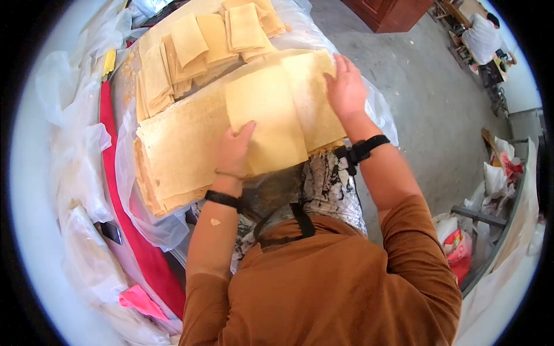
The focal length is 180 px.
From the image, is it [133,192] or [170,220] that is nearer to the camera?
[133,192]

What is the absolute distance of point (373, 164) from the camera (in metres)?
0.30

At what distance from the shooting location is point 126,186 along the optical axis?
399mm

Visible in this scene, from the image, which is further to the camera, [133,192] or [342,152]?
[133,192]

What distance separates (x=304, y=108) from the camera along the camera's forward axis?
0.42m

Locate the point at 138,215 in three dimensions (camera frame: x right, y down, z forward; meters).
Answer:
(-0.512, 0.147, 0.481)

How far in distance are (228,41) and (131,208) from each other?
64.7cm

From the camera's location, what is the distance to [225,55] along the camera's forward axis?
0.42m

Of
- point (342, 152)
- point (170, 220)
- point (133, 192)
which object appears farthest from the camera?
point (170, 220)

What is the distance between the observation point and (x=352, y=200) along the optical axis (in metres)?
0.46

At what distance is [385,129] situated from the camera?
1.674 feet

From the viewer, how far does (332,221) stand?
0.43 m

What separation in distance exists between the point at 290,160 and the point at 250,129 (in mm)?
123

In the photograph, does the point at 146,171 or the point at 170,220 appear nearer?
the point at 146,171

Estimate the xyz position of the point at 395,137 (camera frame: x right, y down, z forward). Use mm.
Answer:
(388, -123, 496)

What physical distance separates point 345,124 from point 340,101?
0.162 ft

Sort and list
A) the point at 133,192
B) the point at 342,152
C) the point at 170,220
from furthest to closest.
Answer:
the point at 170,220
the point at 133,192
the point at 342,152

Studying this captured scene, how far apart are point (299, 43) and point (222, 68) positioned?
0.27 m

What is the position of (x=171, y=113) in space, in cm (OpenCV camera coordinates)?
(-34.8, -19.6, 46.8)

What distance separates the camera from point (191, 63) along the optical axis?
1.297ft

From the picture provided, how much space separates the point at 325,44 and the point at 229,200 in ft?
3.17

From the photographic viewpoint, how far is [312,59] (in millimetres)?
390

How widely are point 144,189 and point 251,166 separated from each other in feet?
1.46
